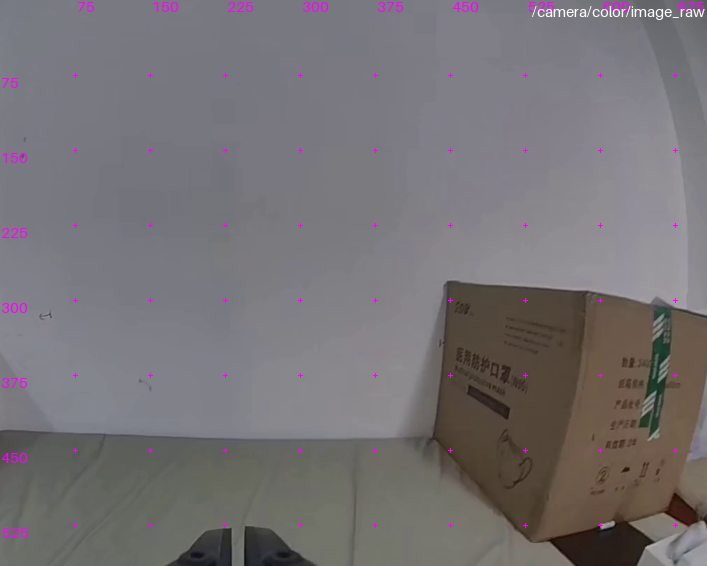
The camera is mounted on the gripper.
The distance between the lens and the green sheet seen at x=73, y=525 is 51.5 cm.
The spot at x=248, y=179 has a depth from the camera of 111.5 cm.
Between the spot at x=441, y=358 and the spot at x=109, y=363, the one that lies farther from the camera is the spot at x=441, y=358.
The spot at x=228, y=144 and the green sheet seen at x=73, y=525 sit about 106.8 cm from each other.
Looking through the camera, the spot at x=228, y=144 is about 110.2 cm away.
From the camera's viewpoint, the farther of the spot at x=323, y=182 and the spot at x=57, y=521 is the spot at x=323, y=182.
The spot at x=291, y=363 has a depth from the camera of 113.9 cm.
